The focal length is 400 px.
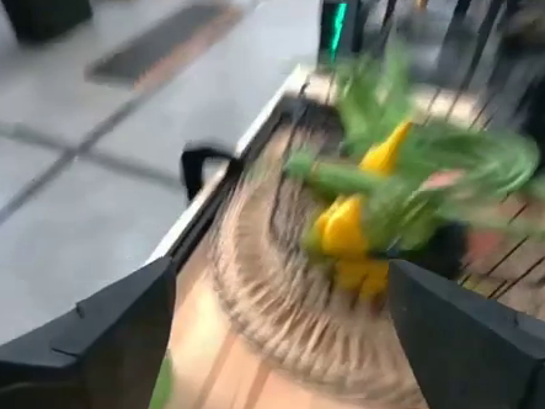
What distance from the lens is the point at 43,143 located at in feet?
6.525

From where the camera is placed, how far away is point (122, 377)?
70 mm

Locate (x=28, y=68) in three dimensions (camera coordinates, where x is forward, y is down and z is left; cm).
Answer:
(257.0, -90.8, 162.5)

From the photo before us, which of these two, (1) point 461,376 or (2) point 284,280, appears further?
(2) point 284,280

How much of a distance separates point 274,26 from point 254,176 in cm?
270.8

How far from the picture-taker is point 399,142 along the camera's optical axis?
1.272ft

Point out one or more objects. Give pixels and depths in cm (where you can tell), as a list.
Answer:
- wire basket (263, 248)
- banana (350, 224): 33.6 cm

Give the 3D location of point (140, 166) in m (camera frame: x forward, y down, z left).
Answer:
(1.863, -0.178, 0.625)

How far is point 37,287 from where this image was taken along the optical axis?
1392mm

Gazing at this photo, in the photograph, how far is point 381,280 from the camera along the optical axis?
14.33 inches

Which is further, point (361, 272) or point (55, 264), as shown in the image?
point (55, 264)

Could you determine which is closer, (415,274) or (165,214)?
(415,274)

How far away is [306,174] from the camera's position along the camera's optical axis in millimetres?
378

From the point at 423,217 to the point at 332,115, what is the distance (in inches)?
16.22

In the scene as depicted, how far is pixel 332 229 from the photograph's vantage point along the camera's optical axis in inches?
13.64

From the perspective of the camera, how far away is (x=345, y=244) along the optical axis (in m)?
0.341

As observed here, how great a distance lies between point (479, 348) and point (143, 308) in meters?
0.063

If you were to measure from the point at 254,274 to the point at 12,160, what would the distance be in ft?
6.355
